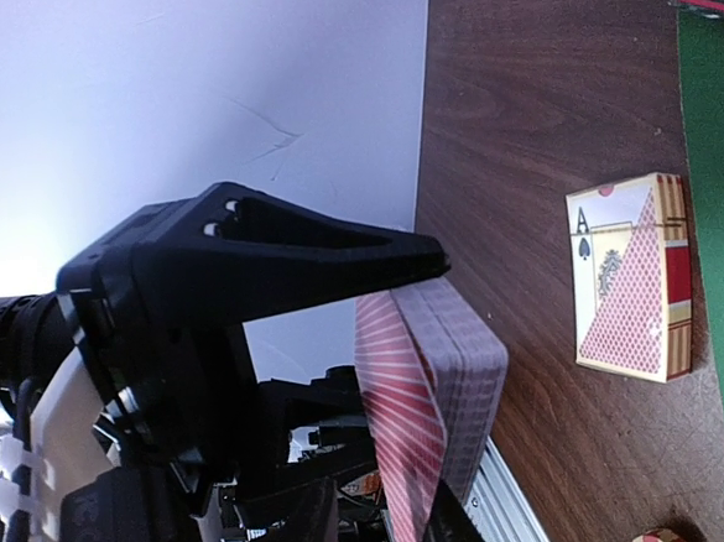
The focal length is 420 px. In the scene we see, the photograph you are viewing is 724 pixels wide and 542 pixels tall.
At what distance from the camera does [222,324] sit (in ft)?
0.323

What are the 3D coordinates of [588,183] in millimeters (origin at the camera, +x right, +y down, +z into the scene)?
(129, -50, 213)

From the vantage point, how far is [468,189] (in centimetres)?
36.7

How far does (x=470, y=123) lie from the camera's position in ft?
1.133

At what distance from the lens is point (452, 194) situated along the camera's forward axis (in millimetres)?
401

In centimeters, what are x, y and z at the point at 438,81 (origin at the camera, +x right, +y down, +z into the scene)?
(7.9, -19.8, 40.2)

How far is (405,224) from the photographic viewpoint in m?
0.582

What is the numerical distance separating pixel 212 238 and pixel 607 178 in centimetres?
20.0

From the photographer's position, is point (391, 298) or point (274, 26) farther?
point (274, 26)

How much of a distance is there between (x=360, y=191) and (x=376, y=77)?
0.152 metres

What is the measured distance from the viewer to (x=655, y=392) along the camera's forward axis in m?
0.168

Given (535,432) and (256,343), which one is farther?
(256,343)

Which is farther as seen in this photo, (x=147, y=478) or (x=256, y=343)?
(x=256, y=343)

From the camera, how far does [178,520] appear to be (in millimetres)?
67

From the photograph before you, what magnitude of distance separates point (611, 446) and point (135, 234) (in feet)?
0.823

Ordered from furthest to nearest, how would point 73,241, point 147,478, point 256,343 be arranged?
1. point 256,343
2. point 73,241
3. point 147,478

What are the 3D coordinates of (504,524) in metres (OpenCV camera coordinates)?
(0.127, 0.227, 0.314)

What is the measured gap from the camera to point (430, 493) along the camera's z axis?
8.3cm

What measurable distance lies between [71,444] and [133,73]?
1.604 ft

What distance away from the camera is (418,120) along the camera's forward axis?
502mm

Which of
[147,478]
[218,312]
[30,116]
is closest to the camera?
[147,478]

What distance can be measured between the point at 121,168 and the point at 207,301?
1.608 feet

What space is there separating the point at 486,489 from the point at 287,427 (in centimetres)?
28.6
